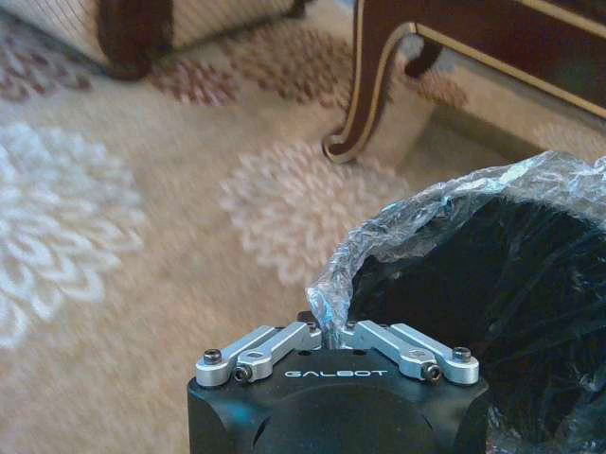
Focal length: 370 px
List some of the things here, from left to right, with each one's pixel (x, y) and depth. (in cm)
- beige upholstered sofa: [123, 36]; 75.0 cm
- dark wooden table: [558, 47]; 55.4 cm

